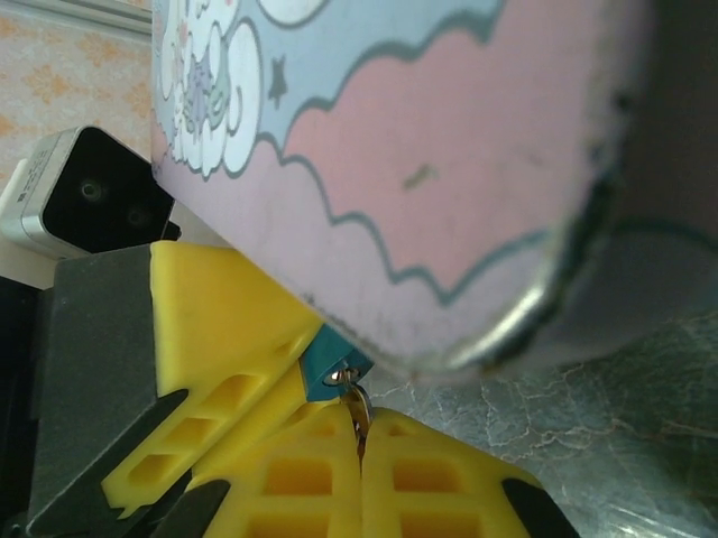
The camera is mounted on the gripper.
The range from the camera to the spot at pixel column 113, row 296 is 9.4 centimeters.
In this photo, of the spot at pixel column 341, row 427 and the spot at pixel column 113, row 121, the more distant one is the spot at pixel column 113, row 121.
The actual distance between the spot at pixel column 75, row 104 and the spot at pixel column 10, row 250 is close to 63.6 centimeters.
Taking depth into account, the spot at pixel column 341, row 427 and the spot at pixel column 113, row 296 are 5.7 centimeters apart.
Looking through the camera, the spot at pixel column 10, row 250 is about 13.6 centimeters away.
